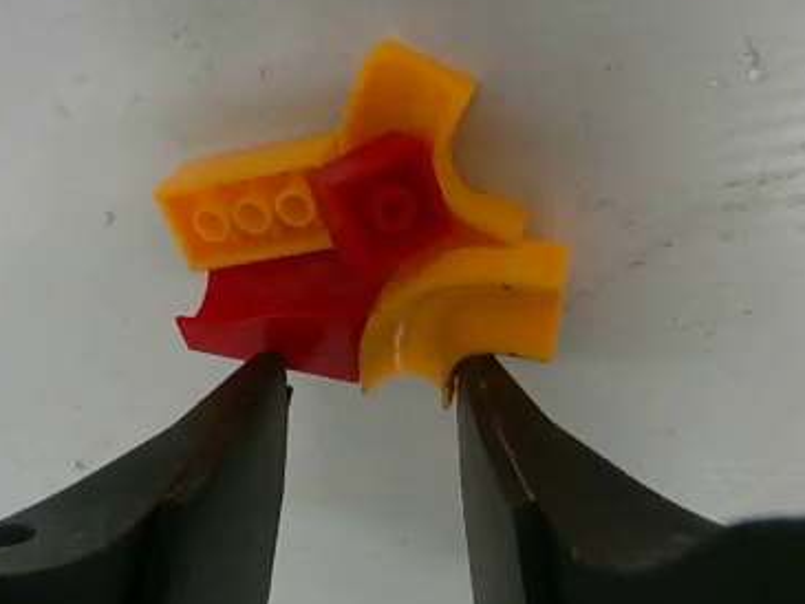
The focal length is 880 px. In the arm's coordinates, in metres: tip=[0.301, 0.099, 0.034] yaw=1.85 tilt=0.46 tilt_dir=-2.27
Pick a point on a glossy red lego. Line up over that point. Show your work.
Glossy red lego: pixel (387, 214)
Spot straight below the gripper: (372, 365)
Error right in the picture ≈ 0.005 m
Error up in the picture ≈ 0.032 m
Picture right, in the arm's axes = (cos(yaw), sin(yaw)) = (cos(1.85), sin(1.85)) = (-0.276, 0.961)
Picture up, in the arm's axes = (-sin(yaw), cos(yaw)) = (-0.961, -0.276)
Move = error right × picture right + error up × picture up = 0.005 × (-0.276, 0.961) + 0.032 × (-0.961, -0.276) = (-0.032, -0.004) m
New position = tip + move = (0.301, 0.099) + (-0.032, -0.004) = (0.269, 0.095) m
Length of the move = √((-0.032)² + (-0.004)²) = 0.032 m
Lined up already (within 0.02 m)? 0.032 ≥ 0.02, so no
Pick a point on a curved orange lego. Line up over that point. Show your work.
Curved orange lego: pixel (479, 300)
Spot straight below the gripper: (372, 365)
Error right in the picture ≈ 0.018 m
Error up in the picture ≈ 0.017 m
Picture right, in the arm's axes = (cos(yaw), sin(yaw)) = (cos(1.85), sin(1.85)) = (-0.276, 0.961)
Picture up, in the arm's axes = (-sin(yaw), cos(yaw)) = (-0.961, -0.276)
Move = error right × picture right + error up × picture up = 0.018 × (-0.276, 0.961) + 0.017 × (-0.961, -0.276) = (-0.021, 0.013) m
New position = tip + move = (0.301, 0.099) + (-0.021, 0.013) = (0.280, 0.112) m
Length of the move = √((-0.021)² + 0.013²) = 0.025 m
Lined up already (within 0.02 m)? 0.025 ≥ 0.02, so no
